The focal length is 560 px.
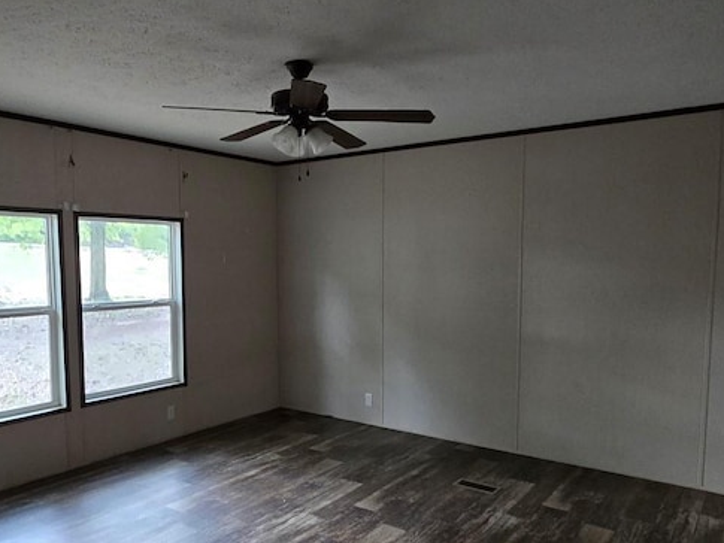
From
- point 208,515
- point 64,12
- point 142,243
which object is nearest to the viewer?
point 64,12

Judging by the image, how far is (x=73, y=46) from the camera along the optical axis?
8.86 feet

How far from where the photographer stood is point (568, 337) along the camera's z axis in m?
4.42

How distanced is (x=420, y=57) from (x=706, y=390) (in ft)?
9.82

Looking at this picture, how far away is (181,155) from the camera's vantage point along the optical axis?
5054 mm

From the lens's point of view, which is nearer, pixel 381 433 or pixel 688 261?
pixel 688 261

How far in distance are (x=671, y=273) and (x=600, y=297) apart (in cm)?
50

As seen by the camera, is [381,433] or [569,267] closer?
[569,267]

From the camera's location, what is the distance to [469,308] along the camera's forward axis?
487 centimetres

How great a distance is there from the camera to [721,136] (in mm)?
3820

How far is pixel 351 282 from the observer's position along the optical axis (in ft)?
18.3

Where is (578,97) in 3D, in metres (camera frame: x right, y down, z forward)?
(1.38, -1.10, 3.65)

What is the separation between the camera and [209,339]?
17.5 feet

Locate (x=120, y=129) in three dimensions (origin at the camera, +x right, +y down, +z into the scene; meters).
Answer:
(-1.90, -1.11, 4.39)

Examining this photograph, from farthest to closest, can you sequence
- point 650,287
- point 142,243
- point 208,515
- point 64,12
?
point 142,243 > point 650,287 > point 208,515 > point 64,12

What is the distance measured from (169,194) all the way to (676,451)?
179 inches

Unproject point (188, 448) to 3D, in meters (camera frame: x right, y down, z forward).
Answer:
(-1.51, 1.55, 4.74)

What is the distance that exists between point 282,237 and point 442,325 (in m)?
2.09

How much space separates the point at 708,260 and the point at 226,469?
3812 millimetres

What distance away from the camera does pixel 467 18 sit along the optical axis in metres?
2.42

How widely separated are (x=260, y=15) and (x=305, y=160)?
348 cm

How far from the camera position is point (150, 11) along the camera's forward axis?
2.33 metres
